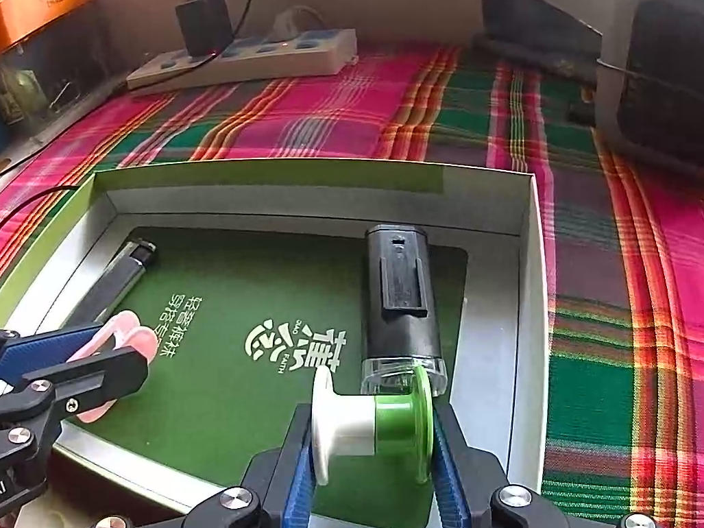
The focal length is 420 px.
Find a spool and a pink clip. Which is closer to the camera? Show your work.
Spool: at (347, 425), depth ≈ 10.8 cm
Pink clip: at (126, 329), depth ≈ 15.4 cm
Comparison: 10.8 < 15.4
Answer: spool
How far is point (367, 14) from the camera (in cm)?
36.7
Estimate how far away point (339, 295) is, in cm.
17.2
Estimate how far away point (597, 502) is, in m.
0.114
